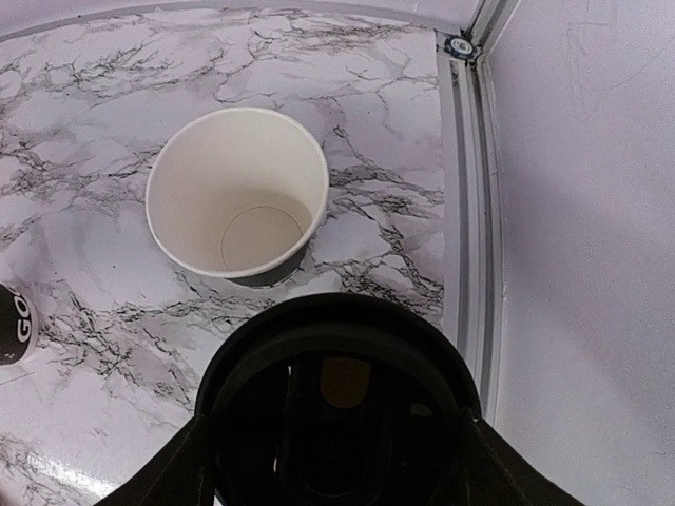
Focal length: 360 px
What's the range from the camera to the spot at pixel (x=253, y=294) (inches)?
10 inches
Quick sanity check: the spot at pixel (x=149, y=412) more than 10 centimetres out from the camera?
yes
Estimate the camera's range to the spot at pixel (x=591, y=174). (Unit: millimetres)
199 millimetres
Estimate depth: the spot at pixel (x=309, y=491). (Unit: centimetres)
9 centimetres
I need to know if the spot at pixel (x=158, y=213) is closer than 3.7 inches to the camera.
no
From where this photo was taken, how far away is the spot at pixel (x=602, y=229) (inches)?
7 inches
